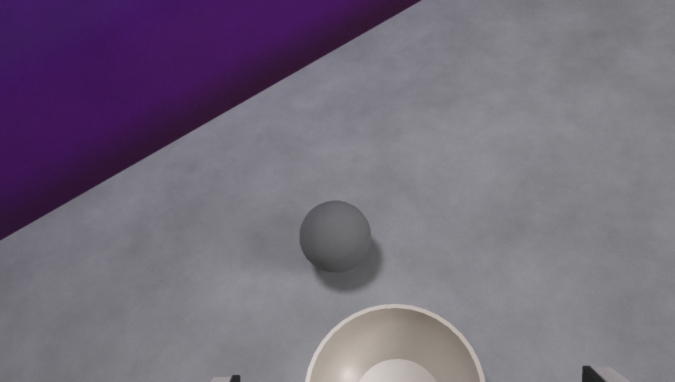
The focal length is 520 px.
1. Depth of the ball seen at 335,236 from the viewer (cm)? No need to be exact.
39 centimeters.
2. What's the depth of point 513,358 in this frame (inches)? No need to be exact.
14 inches.
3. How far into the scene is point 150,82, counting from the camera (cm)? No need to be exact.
67 centimeters.
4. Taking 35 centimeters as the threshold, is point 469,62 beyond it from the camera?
Yes.
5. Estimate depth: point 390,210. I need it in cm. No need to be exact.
46 centimeters.
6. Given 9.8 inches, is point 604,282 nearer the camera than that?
No.
